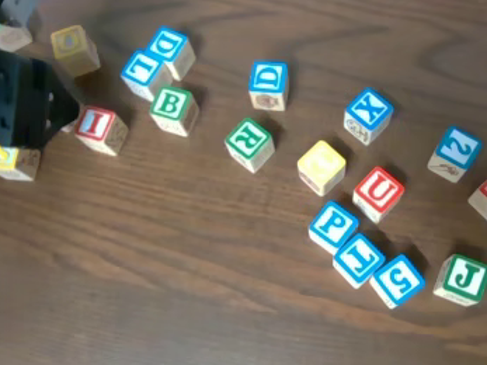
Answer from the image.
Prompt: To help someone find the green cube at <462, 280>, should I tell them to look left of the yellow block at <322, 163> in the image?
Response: No

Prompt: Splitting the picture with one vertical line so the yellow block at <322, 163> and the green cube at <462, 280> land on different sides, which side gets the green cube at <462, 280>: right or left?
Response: Right

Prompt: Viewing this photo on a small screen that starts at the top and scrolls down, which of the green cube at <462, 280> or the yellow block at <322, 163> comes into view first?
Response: The yellow block

